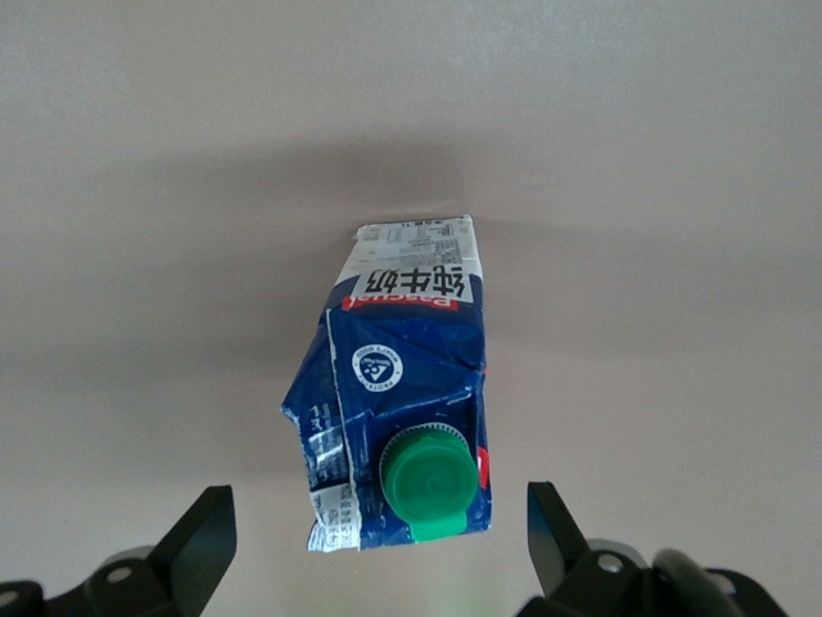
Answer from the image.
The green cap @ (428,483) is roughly 3.1 cm across.
